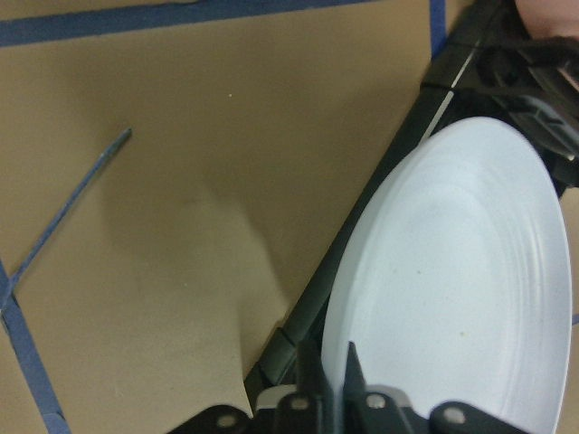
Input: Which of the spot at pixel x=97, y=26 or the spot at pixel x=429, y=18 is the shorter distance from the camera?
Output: The spot at pixel x=97, y=26
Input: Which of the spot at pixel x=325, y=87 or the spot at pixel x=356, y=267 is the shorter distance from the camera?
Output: The spot at pixel x=356, y=267
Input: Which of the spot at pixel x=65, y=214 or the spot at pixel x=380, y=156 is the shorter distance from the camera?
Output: The spot at pixel x=65, y=214
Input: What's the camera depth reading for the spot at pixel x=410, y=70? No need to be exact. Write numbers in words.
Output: Two hundred twenty-two millimetres
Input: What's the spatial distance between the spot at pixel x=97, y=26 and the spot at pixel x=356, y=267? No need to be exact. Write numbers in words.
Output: One hundred forty-six millimetres
